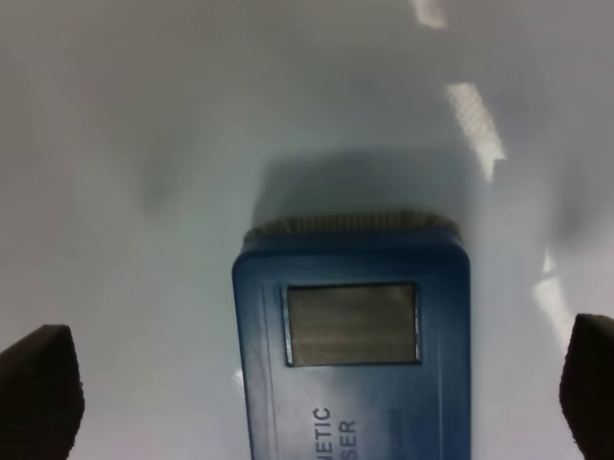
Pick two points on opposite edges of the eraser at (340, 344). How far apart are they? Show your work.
Physical size ≈ 5.5 cm
Opposite edges: (240, 345), (469, 343)
Size in pixels = sqrt((469 - 240)^2 + (345 - 343)^2) = 229 px
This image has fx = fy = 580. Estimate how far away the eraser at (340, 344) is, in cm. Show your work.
Depth = focal length * physical size / size in pixels = 580 * 5.5 / 229 = 13.9 cm
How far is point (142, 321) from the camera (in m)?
0.170
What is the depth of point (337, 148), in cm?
15.4
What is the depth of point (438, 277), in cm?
13.5
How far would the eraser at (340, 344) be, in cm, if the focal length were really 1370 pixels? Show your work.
Depth = focal length * physical size / size in pixels = 1370 * 5.5 / 229 = 32.9 cm
